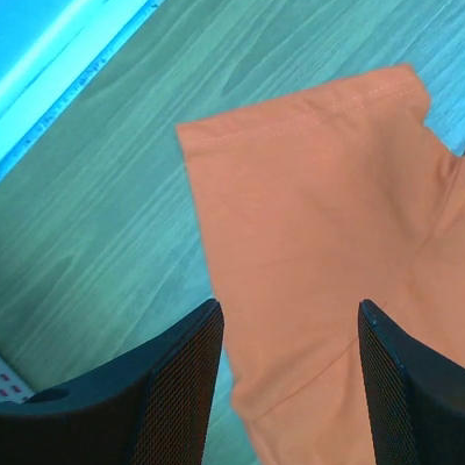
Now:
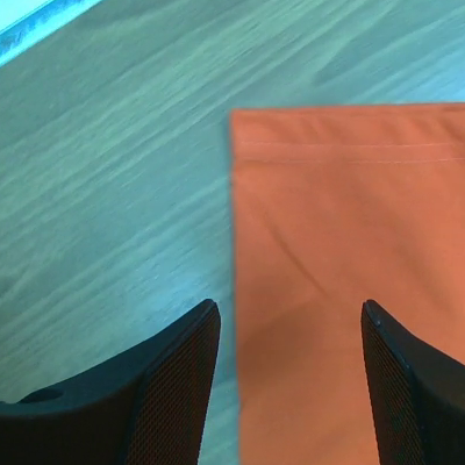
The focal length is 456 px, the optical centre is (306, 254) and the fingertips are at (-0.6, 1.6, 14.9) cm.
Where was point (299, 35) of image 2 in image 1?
[207, 68]
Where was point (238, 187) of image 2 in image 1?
[190, 170]
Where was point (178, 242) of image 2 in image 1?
[161, 212]
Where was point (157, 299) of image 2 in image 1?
[155, 251]
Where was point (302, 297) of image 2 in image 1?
[244, 233]
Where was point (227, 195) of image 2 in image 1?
[185, 176]
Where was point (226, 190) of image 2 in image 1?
[184, 172]
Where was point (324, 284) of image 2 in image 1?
[256, 221]
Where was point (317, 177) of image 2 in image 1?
[237, 154]
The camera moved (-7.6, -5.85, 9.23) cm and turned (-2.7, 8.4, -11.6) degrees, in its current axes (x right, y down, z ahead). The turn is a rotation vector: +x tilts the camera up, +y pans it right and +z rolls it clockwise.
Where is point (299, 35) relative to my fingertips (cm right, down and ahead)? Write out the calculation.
Match in image 1: (207, 68)
Lens distortion: small
Corrected for the turn = (207, 68) rotated by (2.7, -8.4, 11.6) degrees = (177, 11)
Parallax in x = 177 − 299 = -122 px
Pixels from centre = 177 − 306 = -129 px
Depth = (focal length × move right − pixels from centre × move ahead) ÷ parallax = (456 × (-7.6) − (-129) × 9.23) ÷ (-122) = (-3465.6 − (-1190.67)) ÷ (-122) = -2274.93 ÷ (-122) = 18.6 cm
Right of the camera = (x − centre x) × depth ÷ focal length = (299 − 306) × 18.6 ÷ 456 = -0.3 cm
Down from the camera = (y − centre y) × depth ÷ focal length = (35 − 254) × 18.6 ÷ 456 = -8.9 cm
From the fingertips = (right, down, depth) − fingertips = (-0.3, -8.9, 18.6) − (-0.6, 1.6, 14.9) = (0.3, -10.5, 3.7) cm
Between the fingers? no
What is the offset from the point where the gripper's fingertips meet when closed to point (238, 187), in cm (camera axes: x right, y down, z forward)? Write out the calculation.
Match in image 1: (190, 170)
Lens distortion: small
Corrected for the turn = (190, 170) rotated by (2.7, -8.4, 11.6) degrees = (137, 113)
Parallax in x = 137 − 238 = -101 px
Pixels from centre = 137 − 306 = -169 px
Depth = (focal length × move right − pixels from centre × move ahead) ÷ parallax = (456 × (-7.6) − (-169) × 9.23) ÷ (-101) = (-3465.6 − (-1559.87)) ÷ (-101) = -1905.73 ÷ (-101) = 18.9 cm
Right of the camera = (x − centre x) × depth ÷ focal length = (238 − 306) × 18.9 ÷ 456 = -2.8 cm
Down from the camera = (y − centre y) × depth ÷ focal length = (187 − 254) × 18.9 ÷ 456 = -2.8 cm
From the fingertips = (right, down, depth) − fingertips = (-2.8, -2.8, 18.9) − (-0.6, 1.6, 14.9) = (-2.2, -4.4, 4.0) cm
Between the fingers? no
